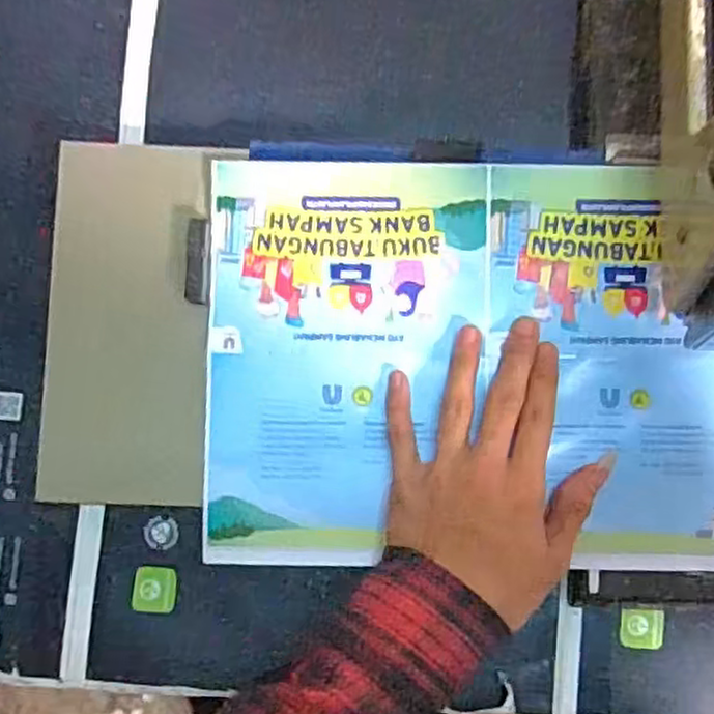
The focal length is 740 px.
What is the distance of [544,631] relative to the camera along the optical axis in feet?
1.311

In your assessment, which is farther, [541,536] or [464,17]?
[464,17]

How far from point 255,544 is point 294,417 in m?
0.073

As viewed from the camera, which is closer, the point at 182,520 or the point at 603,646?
the point at 603,646

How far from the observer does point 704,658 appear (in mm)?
387

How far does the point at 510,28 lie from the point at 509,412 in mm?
242

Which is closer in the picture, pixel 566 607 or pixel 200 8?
pixel 566 607

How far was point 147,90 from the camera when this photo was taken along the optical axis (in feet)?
1.616

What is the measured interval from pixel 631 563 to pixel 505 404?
11.3 cm

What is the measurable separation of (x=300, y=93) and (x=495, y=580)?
319mm

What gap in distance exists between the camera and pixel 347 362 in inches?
16.37

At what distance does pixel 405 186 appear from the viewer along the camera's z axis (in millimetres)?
428

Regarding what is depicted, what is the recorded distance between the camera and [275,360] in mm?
420

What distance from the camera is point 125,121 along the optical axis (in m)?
0.487

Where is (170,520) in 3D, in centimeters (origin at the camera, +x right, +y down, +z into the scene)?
(-10.7, 9.7, 43.7)

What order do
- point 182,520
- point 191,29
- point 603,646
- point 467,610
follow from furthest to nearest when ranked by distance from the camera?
point 191,29 → point 182,520 → point 603,646 → point 467,610

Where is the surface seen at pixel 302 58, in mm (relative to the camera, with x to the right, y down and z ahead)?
(-31, -182, 491)

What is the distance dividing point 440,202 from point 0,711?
118.3cm

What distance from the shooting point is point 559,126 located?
44.2 cm

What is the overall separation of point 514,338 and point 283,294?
0.131 meters

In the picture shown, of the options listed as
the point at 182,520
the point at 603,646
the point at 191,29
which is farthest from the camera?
the point at 191,29

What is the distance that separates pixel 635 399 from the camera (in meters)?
0.392

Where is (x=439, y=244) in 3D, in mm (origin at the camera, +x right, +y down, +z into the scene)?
(48, -61, 420)
